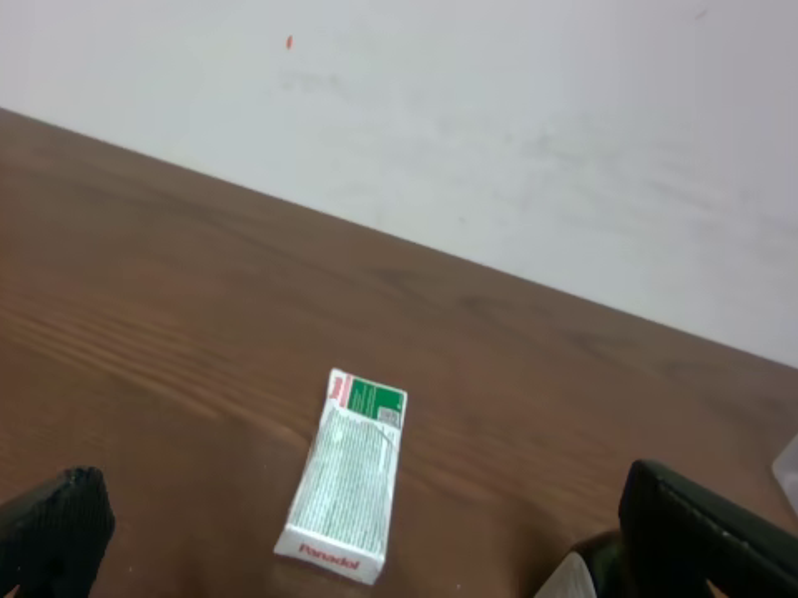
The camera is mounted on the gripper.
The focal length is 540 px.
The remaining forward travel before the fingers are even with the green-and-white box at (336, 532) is 11 centimetres.
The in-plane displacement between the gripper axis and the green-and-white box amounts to 1 centimetre left and 14 centimetres down.
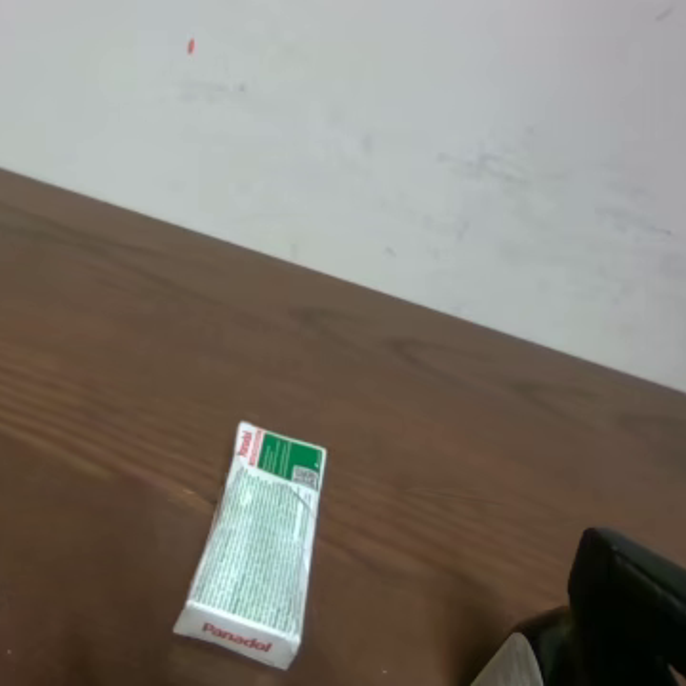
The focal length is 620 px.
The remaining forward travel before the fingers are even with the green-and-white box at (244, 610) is 11 centimetres.
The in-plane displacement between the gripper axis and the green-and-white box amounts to 1 centimetre left and 13 centimetres down.
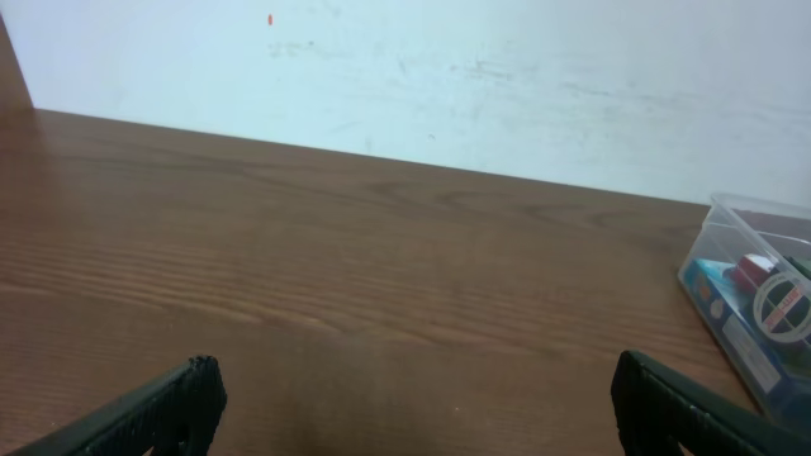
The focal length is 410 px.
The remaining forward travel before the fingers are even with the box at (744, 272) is 23 centimetres.
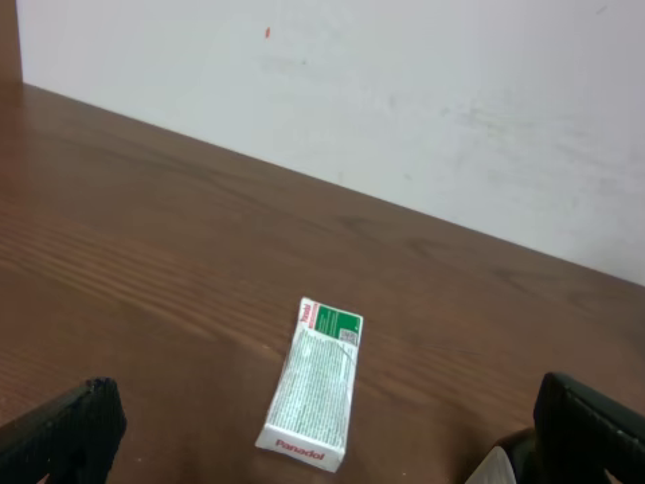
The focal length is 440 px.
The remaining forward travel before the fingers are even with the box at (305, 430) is 11 centimetres.
